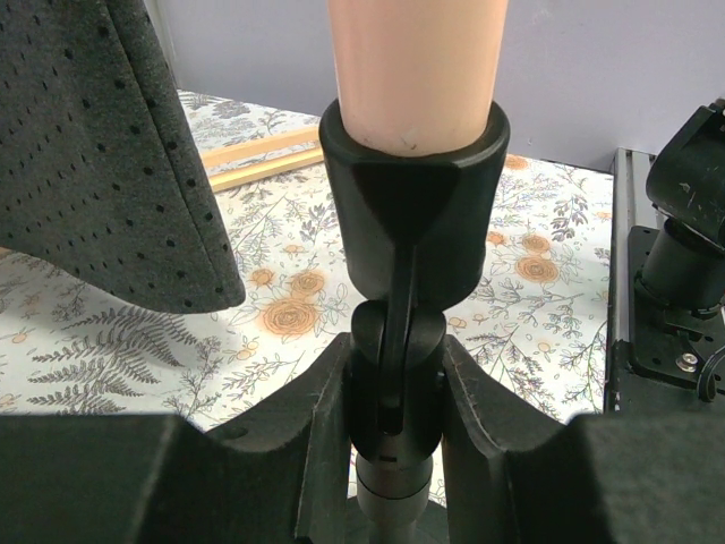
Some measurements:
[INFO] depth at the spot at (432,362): 4.3 inches
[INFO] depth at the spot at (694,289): 13.8 inches
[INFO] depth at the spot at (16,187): 13.8 inches
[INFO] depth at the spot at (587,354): 13.7 inches
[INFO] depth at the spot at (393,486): 5.0 inches
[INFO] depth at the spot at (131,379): 13.2 inches
